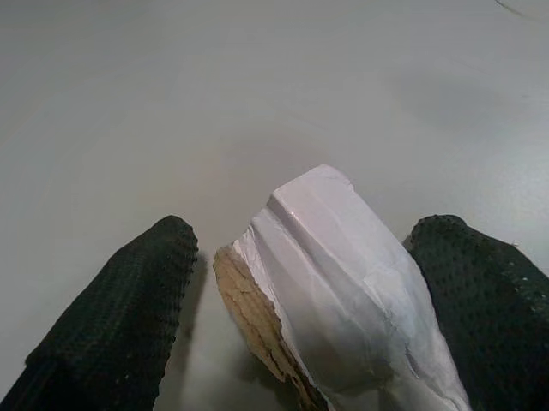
- I want to know how far pixel 208,391 is from the camera. Answer in millimeters. Return JSON.
- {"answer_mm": 90}
- I want to know how far pixel 208,391 is from pixel 535,185. Answer in millimeters. Return JSON.
- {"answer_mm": 124}
- Pixel 178,297 from pixel 507,244, distance? Answer in millimeters. Return JSON.
- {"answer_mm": 75}
